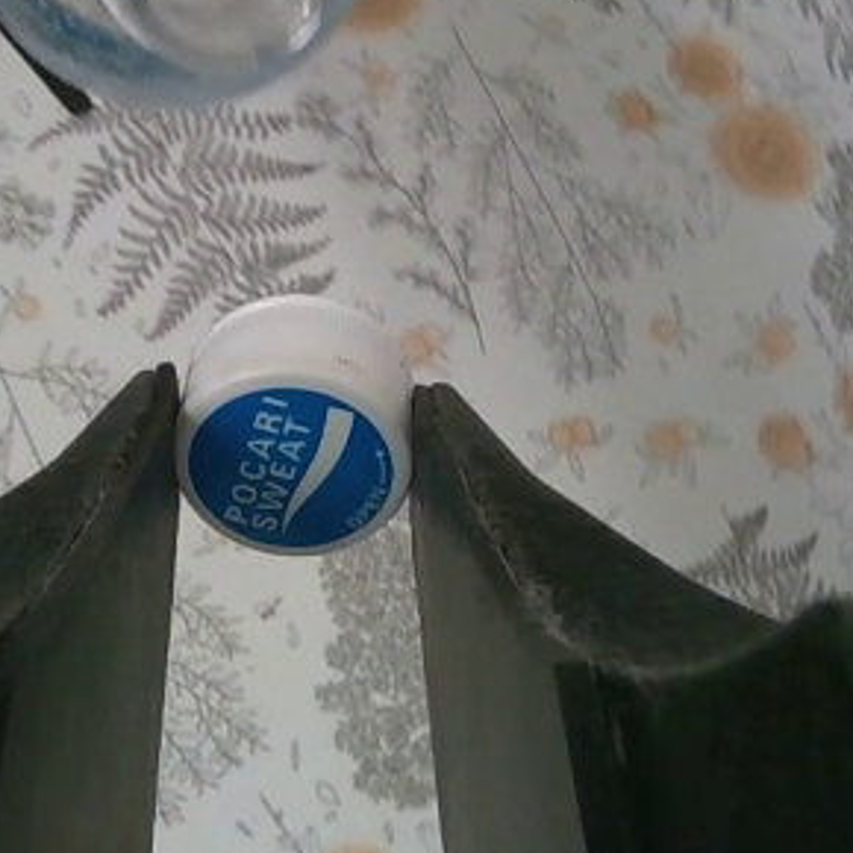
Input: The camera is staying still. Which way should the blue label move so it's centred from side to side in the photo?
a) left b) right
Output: b
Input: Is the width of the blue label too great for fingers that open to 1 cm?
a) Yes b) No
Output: a
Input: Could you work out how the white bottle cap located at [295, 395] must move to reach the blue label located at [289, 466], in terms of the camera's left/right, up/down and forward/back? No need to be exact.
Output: left: 0 cm, then down: 1 cm, then forward: 0 cm
